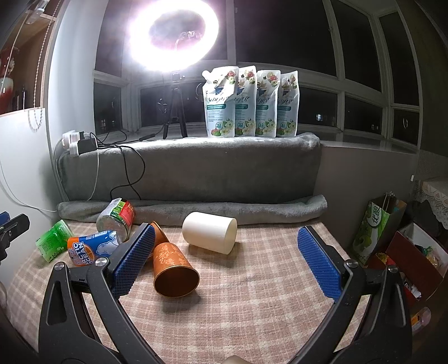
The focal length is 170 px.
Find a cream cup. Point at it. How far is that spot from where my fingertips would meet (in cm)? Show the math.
Where the fingertips would meet: at (226, 224), depth ≈ 12.9 cm
Cream cup: at (208, 237), depth ≈ 30.3 cm
Ahead = object depth - fingertip depth = 30.3 - 12.9 = 17.4 cm
Right of the fingertips ≈ -3.2 cm
Down from the fingertips ≈ 7.3 cm
Distance = √(ahead² + right² + down²) = √(17.4² + (-3.2)² + 7.3²) = 19.1 cm
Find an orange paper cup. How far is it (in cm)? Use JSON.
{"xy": [159, 237], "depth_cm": 28.7}
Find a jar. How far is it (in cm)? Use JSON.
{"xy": [116, 217], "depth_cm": 31.1}
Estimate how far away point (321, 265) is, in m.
0.073
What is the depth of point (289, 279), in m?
0.250
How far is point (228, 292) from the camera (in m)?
0.237
